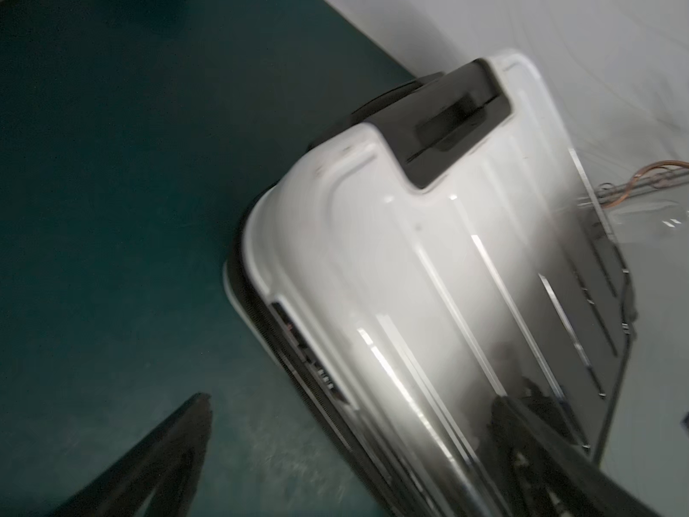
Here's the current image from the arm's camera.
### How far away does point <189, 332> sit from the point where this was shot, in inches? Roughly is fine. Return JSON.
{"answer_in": 13}

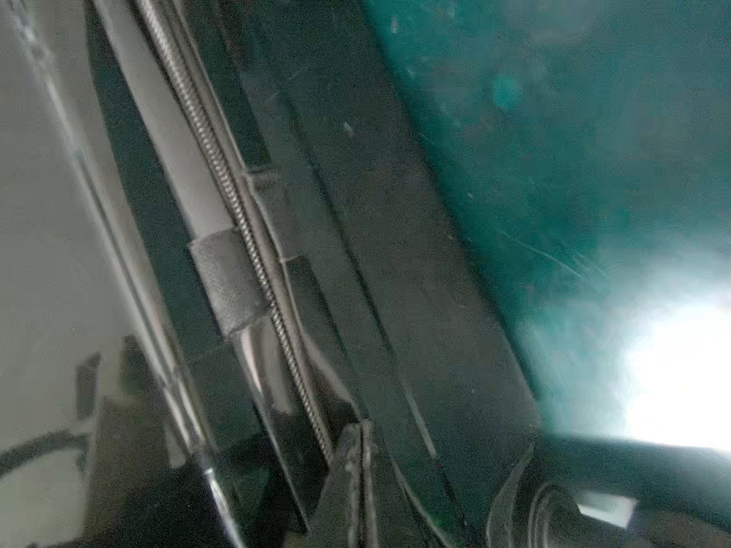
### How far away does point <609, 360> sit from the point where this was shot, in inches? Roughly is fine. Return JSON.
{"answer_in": 5}

